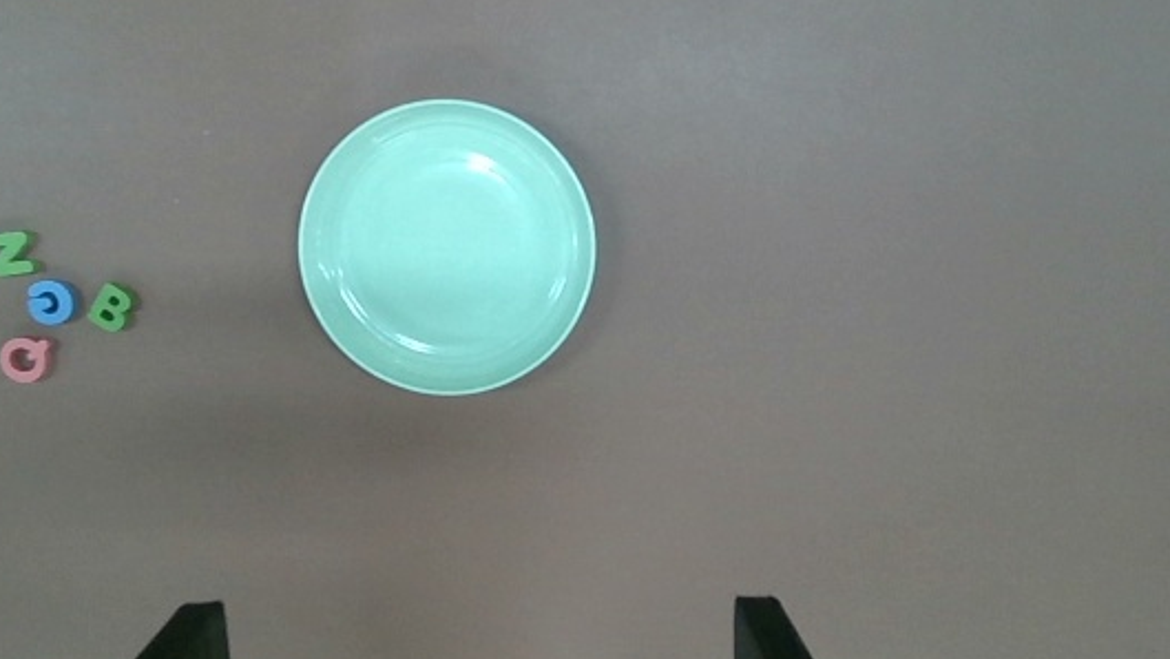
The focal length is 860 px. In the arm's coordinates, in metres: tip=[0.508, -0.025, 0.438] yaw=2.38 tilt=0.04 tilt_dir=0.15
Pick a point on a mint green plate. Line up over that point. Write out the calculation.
Mint green plate: pixel (447, 237)
Going straight down, the gripper lands at: (532, 294)
Error right in the image ≈ -0.057 m
Error up in the image ≈ 0.041 m
Image right, in the arm's axes = (cos(yaw), sin(yaw)) = (cos(2.38), sin(2.38)) = (-0.724, 0.690)
Image up, in the arm's axes = (-sin(yaw), cos(yaw)) = (-0.690, -0.724)
Move = error right × image right + error up × image up = -0.057 × (-0.724, 0.690) + 0.041 × (-0.690, -0.724) = (0.013, -0.069) m
New position = tip + move = (0.508, -0.025) + (0.013, -0.069) = (0.521, -0.094) m
Length of the move = √(0.013² + (-0.069)²) = 0.070 m
Lined up before moving (within 0.02 m)? 0.070 ≥ 0.02, so no
